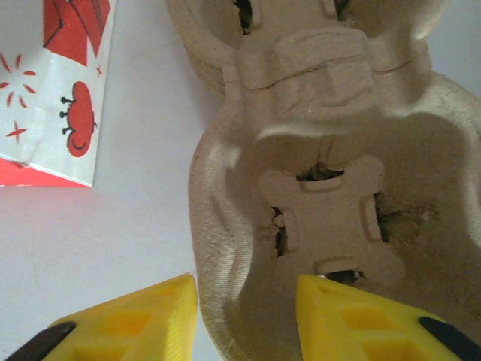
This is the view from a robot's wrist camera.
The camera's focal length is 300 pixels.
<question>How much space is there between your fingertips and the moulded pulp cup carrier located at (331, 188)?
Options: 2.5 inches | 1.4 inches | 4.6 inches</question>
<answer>2.5 inches</answer>
